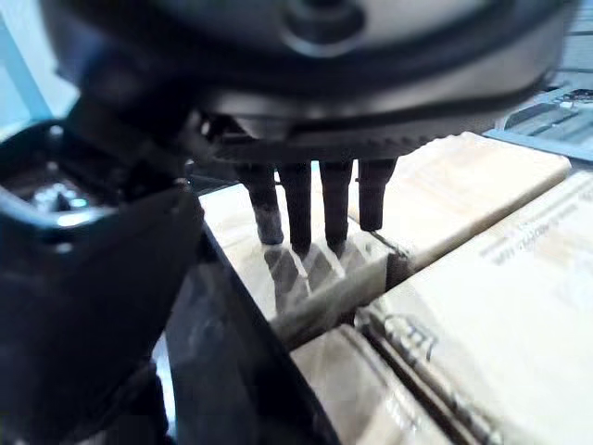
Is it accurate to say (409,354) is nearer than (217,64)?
No

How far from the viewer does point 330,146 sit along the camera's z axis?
0.071 metres

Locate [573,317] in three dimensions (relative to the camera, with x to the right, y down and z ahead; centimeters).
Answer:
(11.7, 3.9, 12.1)

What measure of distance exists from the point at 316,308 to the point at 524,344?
0.281 feet

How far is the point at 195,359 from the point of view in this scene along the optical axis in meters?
0.093

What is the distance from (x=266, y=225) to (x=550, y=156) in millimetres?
259

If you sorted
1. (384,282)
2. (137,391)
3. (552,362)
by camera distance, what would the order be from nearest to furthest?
(137,391) → (552,362) → (384,282)

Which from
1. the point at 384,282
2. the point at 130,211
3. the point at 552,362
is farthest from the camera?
the point at 384,282

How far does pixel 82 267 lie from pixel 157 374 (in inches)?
2.21

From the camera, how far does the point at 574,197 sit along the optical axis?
0.195m

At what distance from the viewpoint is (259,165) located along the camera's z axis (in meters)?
0.100

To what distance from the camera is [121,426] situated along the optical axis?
2.63 inches

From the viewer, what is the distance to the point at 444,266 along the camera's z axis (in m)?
0.154

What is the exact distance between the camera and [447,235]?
0.560 ft

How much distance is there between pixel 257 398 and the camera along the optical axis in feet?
0.281

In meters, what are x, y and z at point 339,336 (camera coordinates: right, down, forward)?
(0.015, 0.047, 0.122)

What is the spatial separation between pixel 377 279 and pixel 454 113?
4.06 inches

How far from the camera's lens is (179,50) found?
44 mm

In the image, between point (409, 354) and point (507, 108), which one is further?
point (409, 354)

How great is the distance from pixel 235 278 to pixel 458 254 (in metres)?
0.125

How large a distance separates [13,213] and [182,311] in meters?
0.076

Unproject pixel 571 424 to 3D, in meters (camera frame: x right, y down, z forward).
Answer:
(0.088, 0.064, 0.090)
